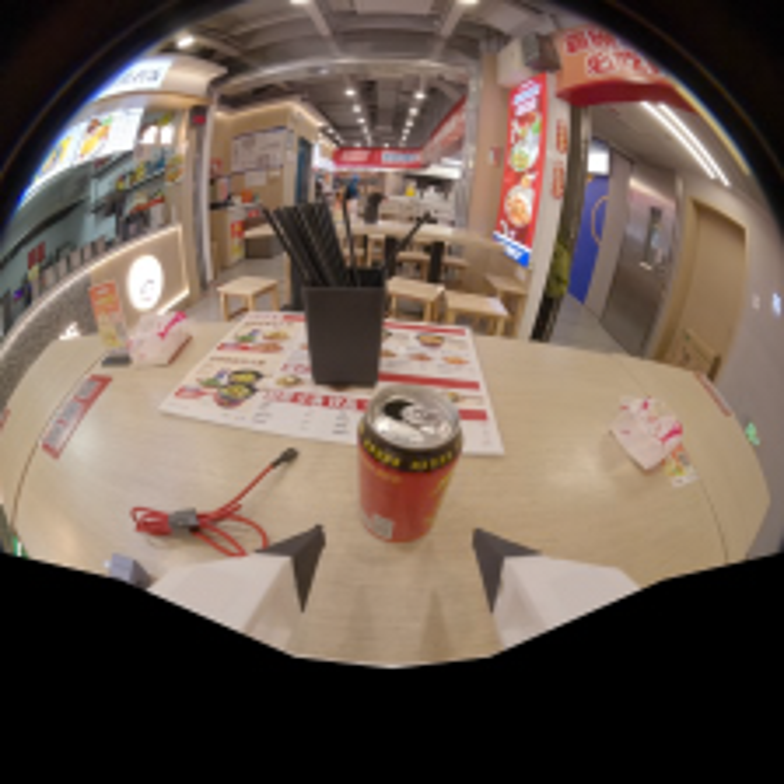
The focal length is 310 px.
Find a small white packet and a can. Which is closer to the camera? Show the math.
Small white packet: at (645, 432), depth ≈ 28.9 cm
Can: at (407, 463), depth ≈ 16.0 cm
Depths: 16.0 < 28.9
Closer to the camera: can
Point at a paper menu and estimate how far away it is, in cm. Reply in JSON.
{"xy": [264, 390], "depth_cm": 35.6}
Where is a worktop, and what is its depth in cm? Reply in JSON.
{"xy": [561, 498], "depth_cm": 25.9}
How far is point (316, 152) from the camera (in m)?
4.575
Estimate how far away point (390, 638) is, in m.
0.159
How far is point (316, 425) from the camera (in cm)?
31.7
